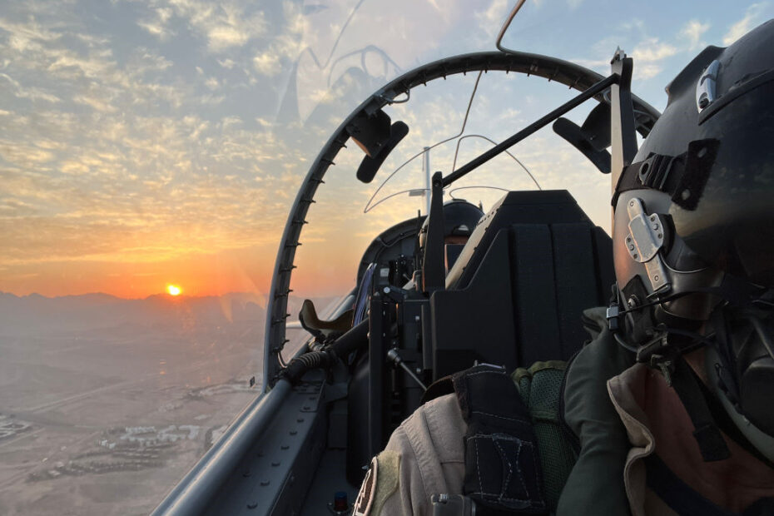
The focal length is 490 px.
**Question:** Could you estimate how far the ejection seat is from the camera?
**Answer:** approximately 1.24 meters

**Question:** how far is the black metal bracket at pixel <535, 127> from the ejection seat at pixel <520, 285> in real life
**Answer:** approximately 0.40 meters

